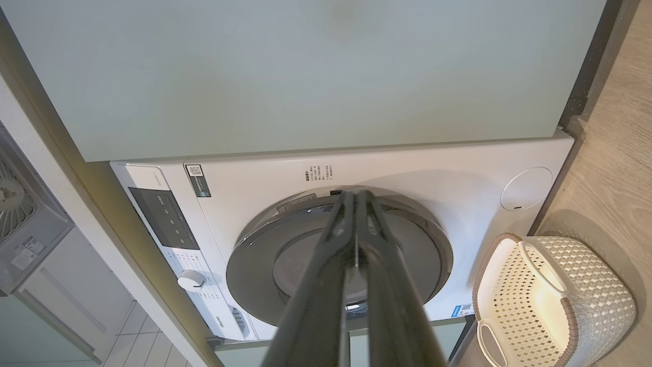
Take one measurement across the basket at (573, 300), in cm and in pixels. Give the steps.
Physical size ~ 31.4 cm
Edge pixels: (473, 300), (633, 300)
Size in pixels = 633 - 473 = 160 px
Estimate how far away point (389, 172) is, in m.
0.475
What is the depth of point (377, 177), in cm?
47.9
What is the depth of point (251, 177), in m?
0.447
